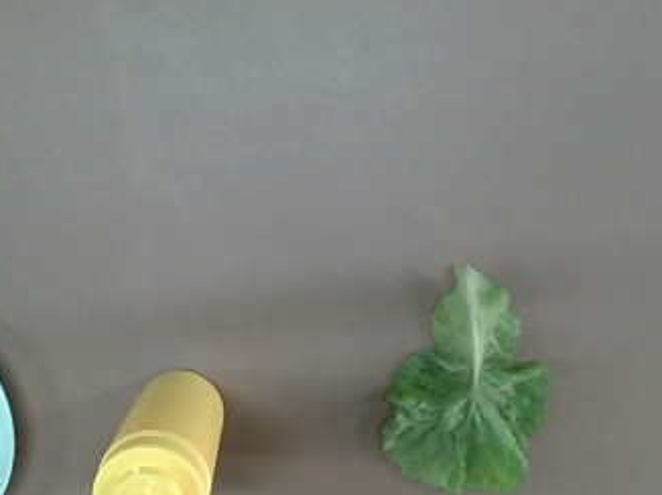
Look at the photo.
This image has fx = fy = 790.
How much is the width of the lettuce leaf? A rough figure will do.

0.11 m

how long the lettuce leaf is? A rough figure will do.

0.16 m

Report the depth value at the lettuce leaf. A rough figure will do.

0.56 m

